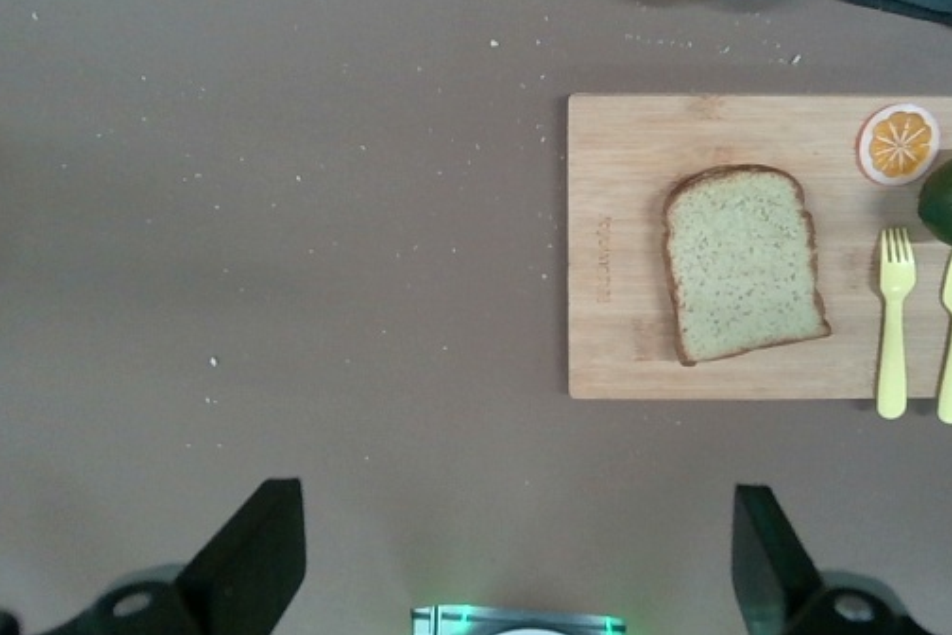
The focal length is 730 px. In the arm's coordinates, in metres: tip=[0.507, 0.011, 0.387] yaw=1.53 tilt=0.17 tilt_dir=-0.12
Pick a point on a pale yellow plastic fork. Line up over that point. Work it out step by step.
Pale yellow plastic fork: at (898, 269)
Where the gripper would land: (559, 167)
Offset right in the image ≈ 0.247 m
Offset up in the image ≈ -0.072 m
Image right, in the arm's axes = (cos(yaw), sin(yaw)) = (cos(1.53), sin(1.53)) = (0.041, 0.999)
Image up, in the arm's axes = (-sin(yaw), cos(yaw)) = (-0.999, 0.041)
Move = offset right × image right + offset up × image up = 0.247 × (0.041, 0.999) + (-0.072) × (-0.999, 0.041) = (0.082, 0.244) m
Target = tip + move = (0.507, 0.011) + (0.082, 0.244) = (0.589, 0.255) m
Distance to move = √(0.082² + 0.244²) = 0.257 m
Lined up already (within 0.02 m)? 0.257 ≥ 0.02, so no
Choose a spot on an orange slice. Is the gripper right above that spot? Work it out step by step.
Orange slice: at (898, 138)
Where the gripper would land: (559, 167)
Offset right in the image ≈ 0.238 m
Offset up in the image ≈ 0.023 m
Image right, in the arm's axes = (cos(yaw), sin(yaw)) = (cos(1.53), sin(1.53)) = (0.041, 0.999)
Image up, in the arm's axes = (-sin(yaw), cos(yaw)) = (-0.999, 0.041)
Move = offset right × image right + offset up × image up = 0.238 × (0.041, 0.999) + 0.023 × (-0.999, 0.041) = (-0.013, 0.239) m
Target = tip + move = (0.507, 0.011) + (-0.013, 0.239) = (0.494, 0.250) m
Distance to move = √((-0.013)² + 0.239²) = 0.239 m
Lined up (within 0.02 m)? 0.239 ≥ 0.02, so no
